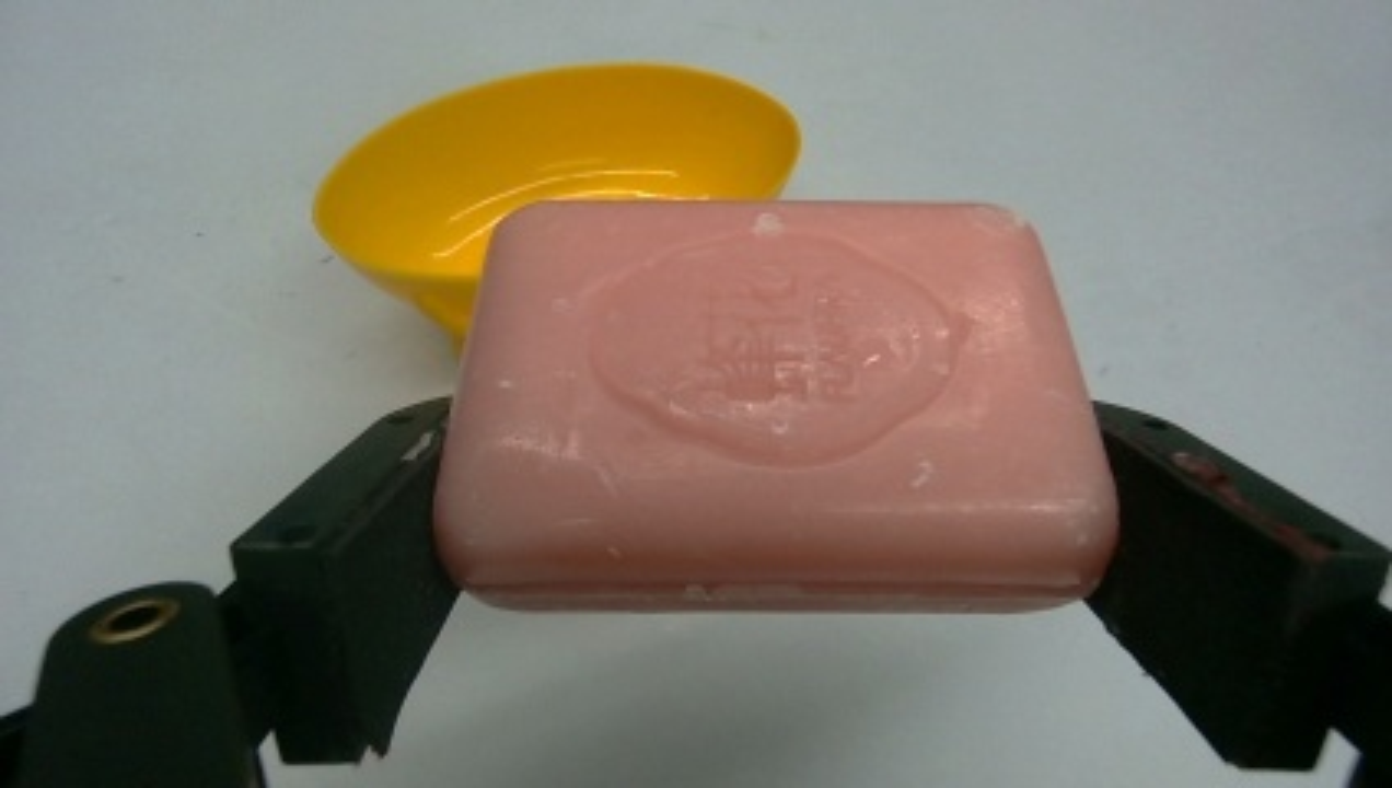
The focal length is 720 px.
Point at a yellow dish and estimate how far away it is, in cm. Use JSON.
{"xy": [615, 129], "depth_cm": 21.4}
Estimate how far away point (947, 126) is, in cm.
29.3
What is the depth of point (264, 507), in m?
0.188
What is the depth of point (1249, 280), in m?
0.261
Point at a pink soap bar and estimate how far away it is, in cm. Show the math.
Position in the image: (776, 428)
Endpoints: (454, 405), (1088, 405)
Size in the image = 1088 − 454 = 634 px
Actual size ≈ 7.0 cm
Distance from the camera = focal length × actual size ÷ size in the image = 720 × 7.0 ÷ 634 = 7.9 cm
